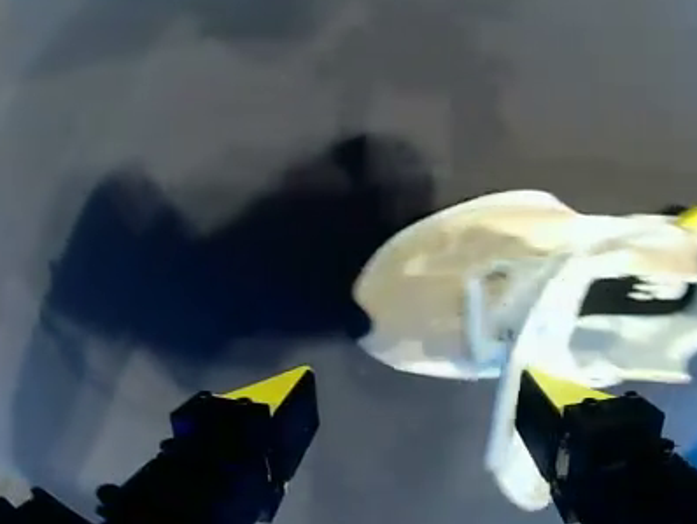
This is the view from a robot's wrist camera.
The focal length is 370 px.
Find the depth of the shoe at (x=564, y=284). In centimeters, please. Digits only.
14.7
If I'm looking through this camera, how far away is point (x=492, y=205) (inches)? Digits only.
8.2
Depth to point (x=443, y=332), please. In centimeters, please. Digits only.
17.1
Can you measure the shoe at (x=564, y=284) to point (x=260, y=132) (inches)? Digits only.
7.6
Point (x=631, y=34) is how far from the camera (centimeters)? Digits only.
19.4
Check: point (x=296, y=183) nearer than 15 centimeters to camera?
no
